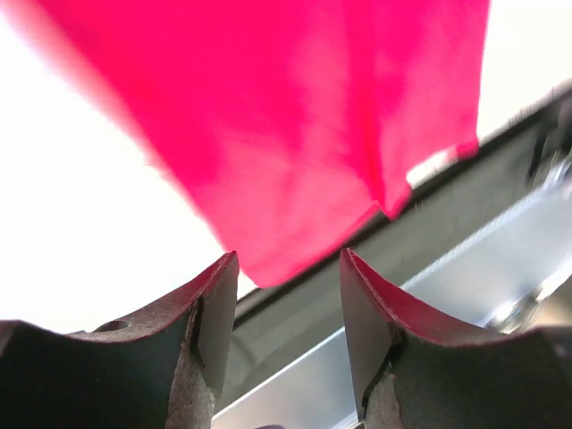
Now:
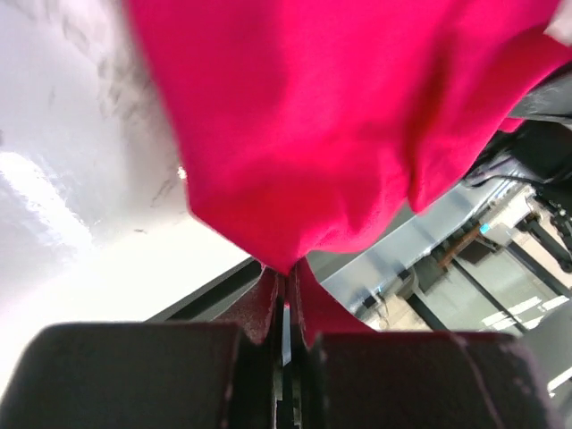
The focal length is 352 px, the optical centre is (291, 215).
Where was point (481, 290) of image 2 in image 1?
out of view
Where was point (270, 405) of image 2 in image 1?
on the gripper
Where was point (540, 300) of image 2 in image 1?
out of view
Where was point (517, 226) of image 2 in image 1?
out of view
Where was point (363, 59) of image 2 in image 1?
[315, 127]
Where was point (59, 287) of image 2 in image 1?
[155, 279]
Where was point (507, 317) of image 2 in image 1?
out of view
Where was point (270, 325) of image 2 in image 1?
on the gripper
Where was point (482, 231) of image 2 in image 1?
out of view
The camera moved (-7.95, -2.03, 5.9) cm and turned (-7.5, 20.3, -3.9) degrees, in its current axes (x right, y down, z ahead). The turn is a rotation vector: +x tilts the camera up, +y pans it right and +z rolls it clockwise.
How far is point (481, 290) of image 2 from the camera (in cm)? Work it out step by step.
In image 1: out of view, so can't triangulate
Estimated depth ≈ 409.3 cm
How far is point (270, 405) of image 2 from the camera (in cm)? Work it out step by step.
In image 1: it moves with the camera, so can't triangulate
Estimated depth ≈ 6.5 cm
